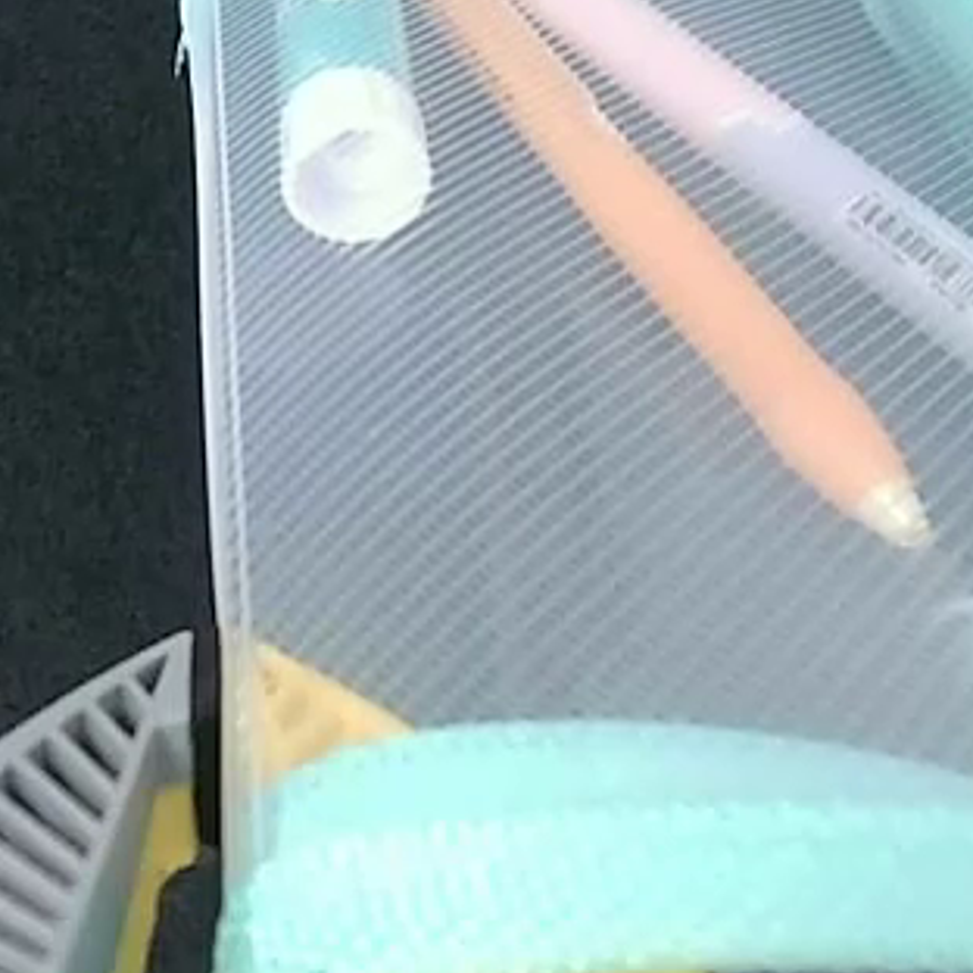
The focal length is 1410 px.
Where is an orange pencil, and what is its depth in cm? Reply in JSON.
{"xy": [734, 300], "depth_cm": 19.6}
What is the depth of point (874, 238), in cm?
19.9
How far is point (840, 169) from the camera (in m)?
0.207
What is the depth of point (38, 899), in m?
0.100
